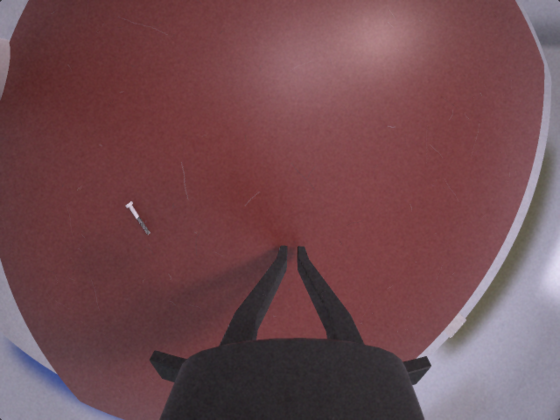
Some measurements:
[request] closer one? the point at <290, 250> / the bolt located at <137, 217>
Tell me briefly.
[reply] The nearer one is the bolt located at <137, 217>.
[request] Of the point at <350, 46> and the point at <248, 278>, which is a longer way from the camera? Tell me briefly.
[reply] The point at <248, 278> sits farther back.
[request] Where along the depth axis is the point at <312, 180>, counting from the camera in centimetres? Roughly is fine. Tell me briefly.
[reply] Depth: 14 cm.
